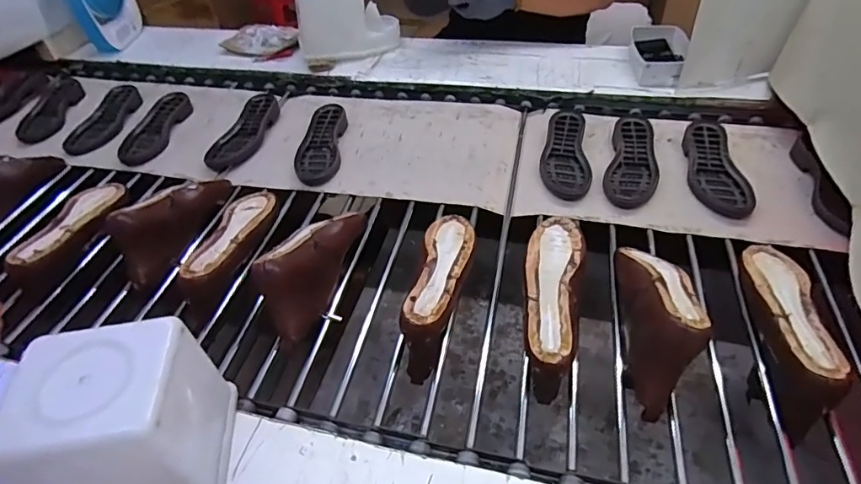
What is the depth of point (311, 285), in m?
0.719
